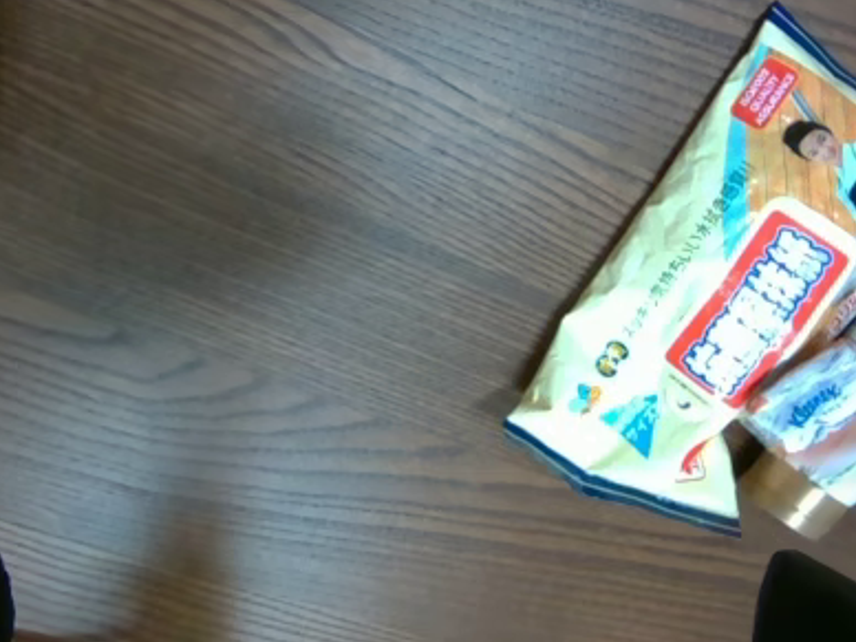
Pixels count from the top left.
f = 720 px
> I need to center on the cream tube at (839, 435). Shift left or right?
For the cream tube at (839, 435), it's right.
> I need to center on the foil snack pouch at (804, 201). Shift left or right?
For the foil snack pouch at (804, 201), it's right.
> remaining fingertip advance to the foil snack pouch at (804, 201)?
258 mm in the pointing direction.
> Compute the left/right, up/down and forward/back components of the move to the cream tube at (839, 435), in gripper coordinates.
The gripper should go 232 mm right, 129 mm down and 227 mm forward.
